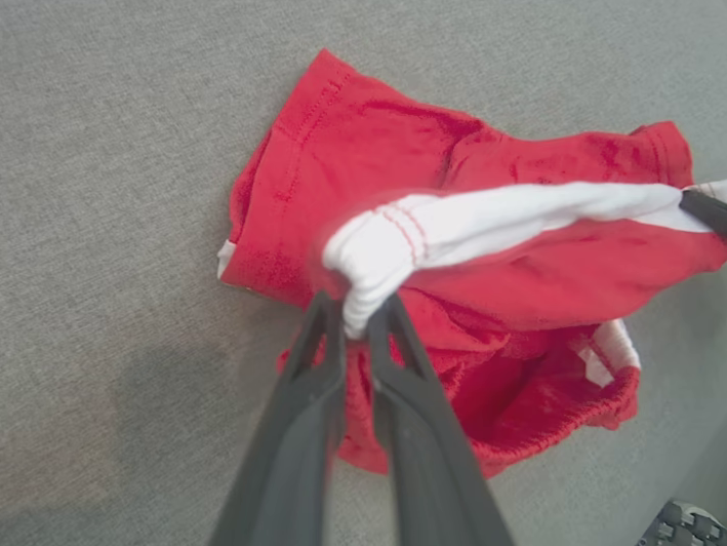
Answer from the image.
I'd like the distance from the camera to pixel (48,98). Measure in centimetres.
19.9 cm

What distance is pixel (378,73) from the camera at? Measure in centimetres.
27.1 cm

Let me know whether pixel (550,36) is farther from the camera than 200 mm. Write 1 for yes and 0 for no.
1

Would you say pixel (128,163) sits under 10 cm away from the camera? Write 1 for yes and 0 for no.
0

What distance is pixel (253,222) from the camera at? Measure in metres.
0.202 m

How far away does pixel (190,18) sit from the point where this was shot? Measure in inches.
9.2 in

